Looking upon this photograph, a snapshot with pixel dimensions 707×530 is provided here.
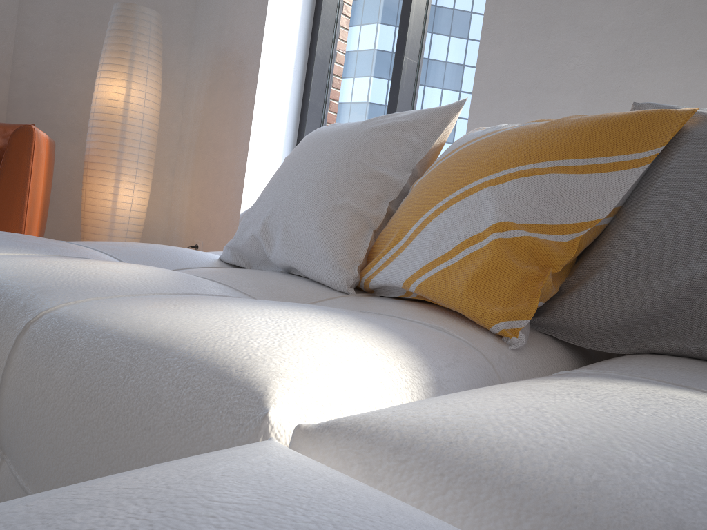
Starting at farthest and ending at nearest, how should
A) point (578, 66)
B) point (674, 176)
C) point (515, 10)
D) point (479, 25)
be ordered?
point (479, 25) > point (515, 10) > point (578, 66) > point (674, 176)

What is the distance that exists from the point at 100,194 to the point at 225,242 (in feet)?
2.21

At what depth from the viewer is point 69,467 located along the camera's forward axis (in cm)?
57

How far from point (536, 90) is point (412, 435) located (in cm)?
209

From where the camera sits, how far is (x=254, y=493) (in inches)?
9.6

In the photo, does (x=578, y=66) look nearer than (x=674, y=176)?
No

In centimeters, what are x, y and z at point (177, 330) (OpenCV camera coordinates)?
(-17, 6, 60)

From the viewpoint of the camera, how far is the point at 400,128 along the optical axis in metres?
1.29

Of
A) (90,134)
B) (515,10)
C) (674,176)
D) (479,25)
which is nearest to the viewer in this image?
(674,176)

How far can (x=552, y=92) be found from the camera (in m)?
2.21

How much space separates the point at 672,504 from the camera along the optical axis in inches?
12.7

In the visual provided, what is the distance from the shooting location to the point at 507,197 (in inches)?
38.0

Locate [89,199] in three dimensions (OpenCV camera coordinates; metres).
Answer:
(-1.36, -0.34, 3.16)

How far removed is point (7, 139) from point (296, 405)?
9.69 ft

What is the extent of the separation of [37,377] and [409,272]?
1.89 ft

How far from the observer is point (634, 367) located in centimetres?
72

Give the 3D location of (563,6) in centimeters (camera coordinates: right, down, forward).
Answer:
(75, -93, 220)

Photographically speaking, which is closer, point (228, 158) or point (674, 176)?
point (674, 176)

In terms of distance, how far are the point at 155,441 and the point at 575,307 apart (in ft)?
2.17

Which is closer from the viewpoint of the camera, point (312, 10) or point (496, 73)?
point (496, 73)

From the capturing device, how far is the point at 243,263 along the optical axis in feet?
4.73

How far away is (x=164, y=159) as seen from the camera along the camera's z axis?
12.0ft

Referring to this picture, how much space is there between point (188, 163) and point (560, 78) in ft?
7.25
